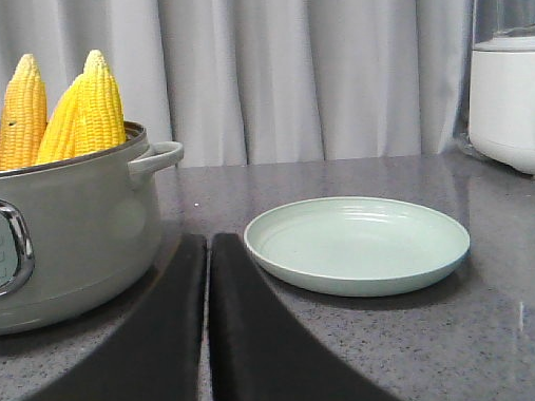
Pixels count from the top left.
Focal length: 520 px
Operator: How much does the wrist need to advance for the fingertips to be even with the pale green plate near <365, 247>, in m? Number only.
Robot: 0.326
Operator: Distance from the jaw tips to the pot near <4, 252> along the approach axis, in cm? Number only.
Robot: 21.3
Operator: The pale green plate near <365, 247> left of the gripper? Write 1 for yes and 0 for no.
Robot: 0
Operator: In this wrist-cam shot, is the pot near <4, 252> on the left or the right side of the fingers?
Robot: left
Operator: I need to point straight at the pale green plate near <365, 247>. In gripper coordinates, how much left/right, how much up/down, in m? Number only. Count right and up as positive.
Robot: (0.152, -0.202)
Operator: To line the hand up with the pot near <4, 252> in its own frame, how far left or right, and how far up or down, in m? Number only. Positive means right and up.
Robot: (-0.140, -0.132)
